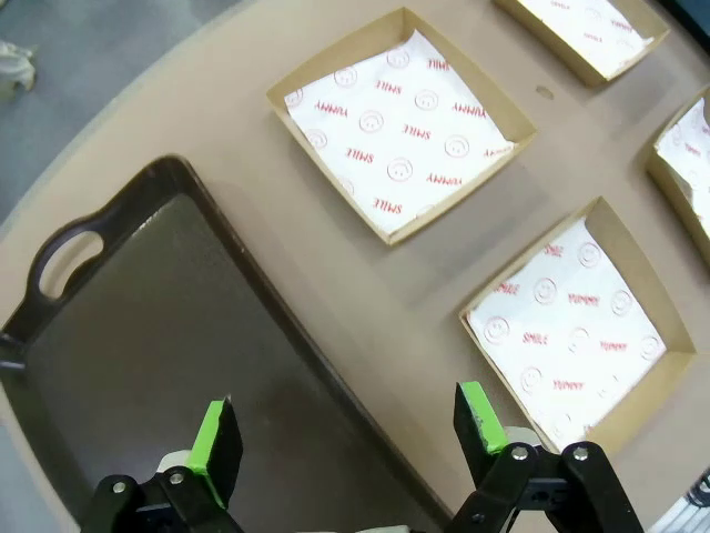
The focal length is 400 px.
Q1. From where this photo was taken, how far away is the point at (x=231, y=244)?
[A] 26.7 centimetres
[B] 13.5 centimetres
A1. [A] 26.7 centimetres

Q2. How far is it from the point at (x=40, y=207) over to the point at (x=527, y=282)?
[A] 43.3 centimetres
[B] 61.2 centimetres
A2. [A] 43.3 centimetres

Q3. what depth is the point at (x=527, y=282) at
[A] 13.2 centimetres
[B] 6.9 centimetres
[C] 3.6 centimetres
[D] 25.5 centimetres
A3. [D] 25.5 centimetres

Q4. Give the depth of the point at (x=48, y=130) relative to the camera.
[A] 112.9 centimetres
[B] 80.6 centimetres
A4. [A] 112.9 centimetres

